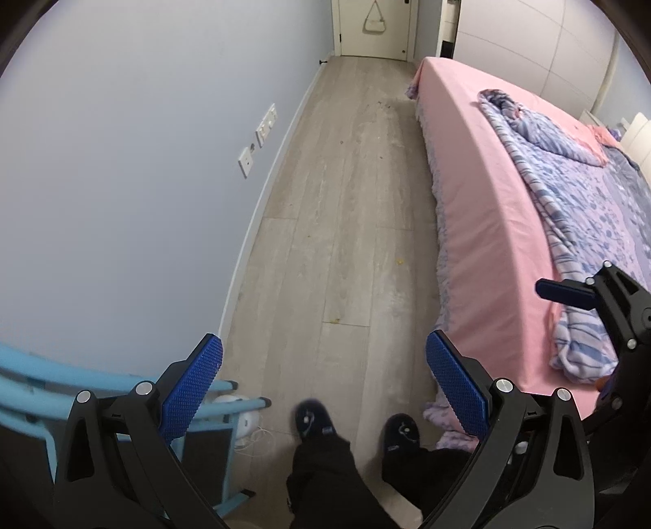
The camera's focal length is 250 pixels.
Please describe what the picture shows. Two black grippers with blue pads are held up in a bedroom with a pink-covered bed on the right, a plain pale wall on the left, a white door at the far end, and a person's feet in dark shoes on the light wood-look floor.
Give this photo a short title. Bedroom seen past two grippers
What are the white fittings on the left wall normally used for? Plugging in or switching electrical devices
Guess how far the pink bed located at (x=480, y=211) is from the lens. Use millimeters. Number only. 572
